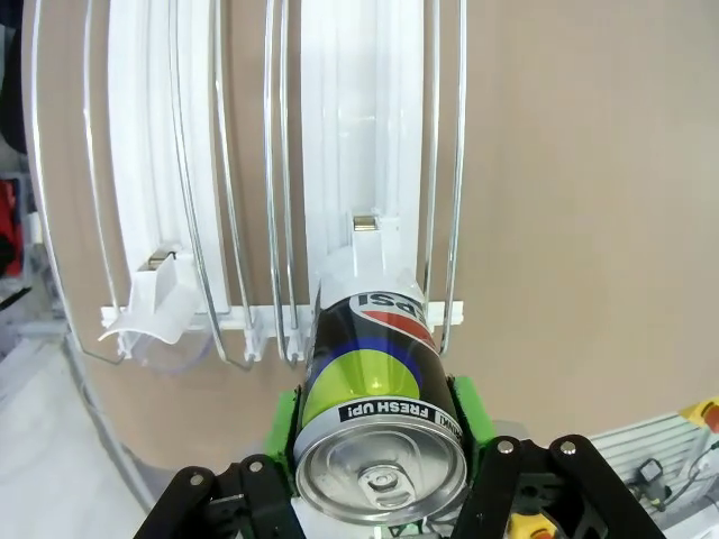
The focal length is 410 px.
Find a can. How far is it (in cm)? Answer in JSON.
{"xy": [378, 444], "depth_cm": 10.6}
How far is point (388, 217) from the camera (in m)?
0.23
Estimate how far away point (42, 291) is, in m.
1.18
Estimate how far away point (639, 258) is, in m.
0.26
